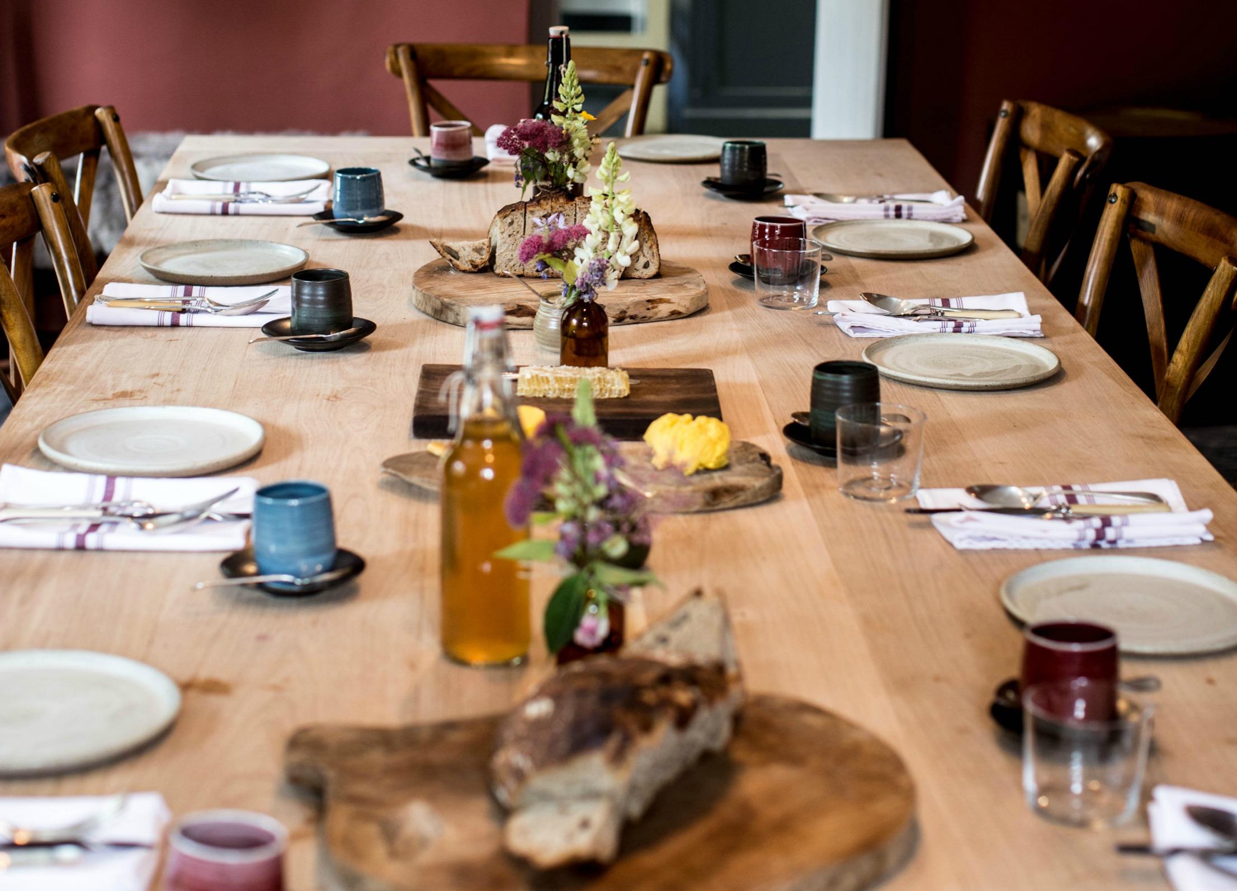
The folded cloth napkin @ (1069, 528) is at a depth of 178 cm.
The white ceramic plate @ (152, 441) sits 198 cm from the camera.
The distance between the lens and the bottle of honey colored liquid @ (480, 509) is 151 cm.
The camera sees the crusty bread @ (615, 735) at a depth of 128 cm.
